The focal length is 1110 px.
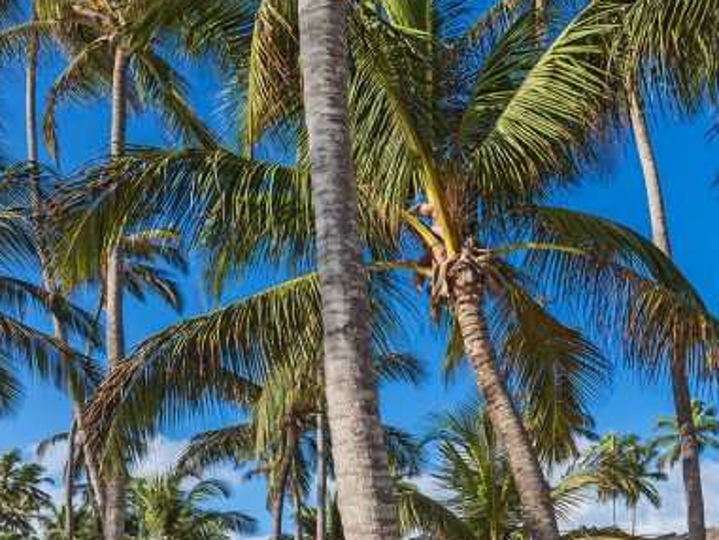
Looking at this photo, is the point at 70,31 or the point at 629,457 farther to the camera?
the point at 629,457

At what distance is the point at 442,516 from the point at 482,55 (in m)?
8.99

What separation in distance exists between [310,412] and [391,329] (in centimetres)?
1286

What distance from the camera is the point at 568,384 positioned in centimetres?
1242

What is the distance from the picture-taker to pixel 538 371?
468 inches

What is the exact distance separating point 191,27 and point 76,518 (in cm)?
3888

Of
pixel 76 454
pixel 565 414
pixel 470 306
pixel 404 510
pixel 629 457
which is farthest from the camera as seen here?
pixel 629 457

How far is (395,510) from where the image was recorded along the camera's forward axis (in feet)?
19.9

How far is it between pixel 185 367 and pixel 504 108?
3.84 meters

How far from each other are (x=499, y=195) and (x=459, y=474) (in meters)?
9.05

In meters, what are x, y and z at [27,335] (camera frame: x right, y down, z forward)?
(-5.05, 1.01, 16.76)

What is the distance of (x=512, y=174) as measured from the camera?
32.9 ft

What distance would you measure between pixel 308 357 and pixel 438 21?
362 cm

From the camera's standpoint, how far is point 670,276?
1049 cm

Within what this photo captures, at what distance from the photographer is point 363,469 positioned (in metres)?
6.05

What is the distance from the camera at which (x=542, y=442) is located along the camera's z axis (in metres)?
12.3

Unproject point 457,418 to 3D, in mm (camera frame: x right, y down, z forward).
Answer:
(1698, 2585, 19036)

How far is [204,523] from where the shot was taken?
39.7 m

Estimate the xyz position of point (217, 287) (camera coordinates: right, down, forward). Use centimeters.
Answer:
(-145, 20, 1134)

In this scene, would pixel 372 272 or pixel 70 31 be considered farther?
pixel 70 31

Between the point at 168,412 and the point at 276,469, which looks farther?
the point at 276,469

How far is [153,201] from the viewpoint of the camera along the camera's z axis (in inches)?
406

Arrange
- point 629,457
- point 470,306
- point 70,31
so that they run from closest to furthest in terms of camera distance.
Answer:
point 470,306 < point 70,31 < point 629,457
